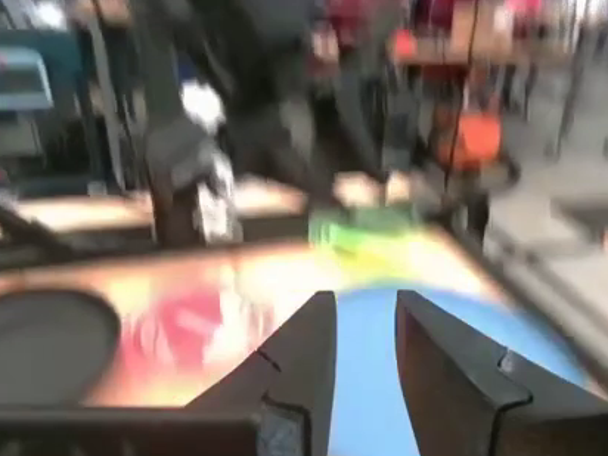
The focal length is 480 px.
**Question:** I'd like the distance from the camera to the surface at (77, 167). Answer in meters.
**Answer:** It's 2.70 m away.

**Question:** Find the real distance, not the image one, between the surface at (439, 114) and the surface at (362, 353). Answer in meters.
**Answer:** That's roughly 2.86 m.

**Question:** In terms of distance to the camera, which is greater: the surface at (65, 146) or the surface at (487, 92)?
**Answer:** The surface at (487, 92) is more distant.

**Question:** How far off is the surface at (362, 353) from whoever took this picture (meters)?
**Answer:** The depth is 0.45 m.

**Question:** For this image, is the surface at (439, 114) less than 2 m away from the camera?
**Answer:** No

